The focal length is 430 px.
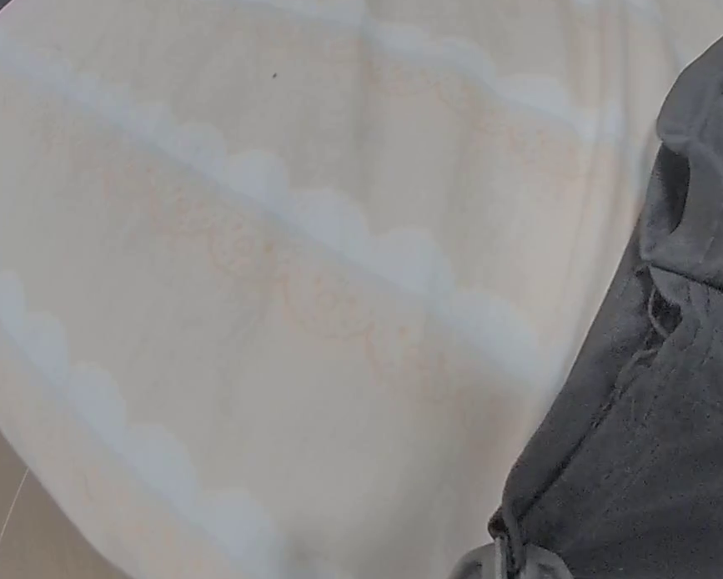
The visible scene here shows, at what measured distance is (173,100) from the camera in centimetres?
15.9

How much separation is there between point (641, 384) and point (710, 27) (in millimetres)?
180

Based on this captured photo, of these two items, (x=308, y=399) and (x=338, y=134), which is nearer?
(x=308, y=399)

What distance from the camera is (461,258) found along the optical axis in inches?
4.40

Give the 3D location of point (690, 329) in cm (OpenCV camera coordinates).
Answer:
(7.5, 0.8, 8.0)

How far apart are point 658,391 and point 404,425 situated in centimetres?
6.0

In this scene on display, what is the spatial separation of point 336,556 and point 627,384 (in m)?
0.079

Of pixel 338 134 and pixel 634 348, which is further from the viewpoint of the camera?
pixel 338 134

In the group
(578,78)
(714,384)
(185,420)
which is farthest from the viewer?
(578,78)

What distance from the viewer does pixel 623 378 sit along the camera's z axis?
8.5 centimetres

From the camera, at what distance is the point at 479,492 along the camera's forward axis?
0.088 meters

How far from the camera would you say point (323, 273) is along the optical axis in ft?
0.385

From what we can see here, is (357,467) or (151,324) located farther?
(151,324)

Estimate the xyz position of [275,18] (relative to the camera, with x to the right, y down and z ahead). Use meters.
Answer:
(-0.041, -0.110, 0.170)

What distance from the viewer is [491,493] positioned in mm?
88

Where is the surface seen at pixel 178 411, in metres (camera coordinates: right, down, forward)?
(-0.048, 0.030, 0.111)

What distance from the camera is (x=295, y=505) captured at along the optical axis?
9.6cm

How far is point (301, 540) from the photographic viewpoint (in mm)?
93

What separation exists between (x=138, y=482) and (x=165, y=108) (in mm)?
124

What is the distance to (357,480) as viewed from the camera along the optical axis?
0.095 meters

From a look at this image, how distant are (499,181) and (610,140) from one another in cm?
4.1

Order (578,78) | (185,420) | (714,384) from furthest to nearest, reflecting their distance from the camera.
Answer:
(578,78) → (185,420) → (714,384)

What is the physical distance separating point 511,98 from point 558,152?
2.7 centimetres
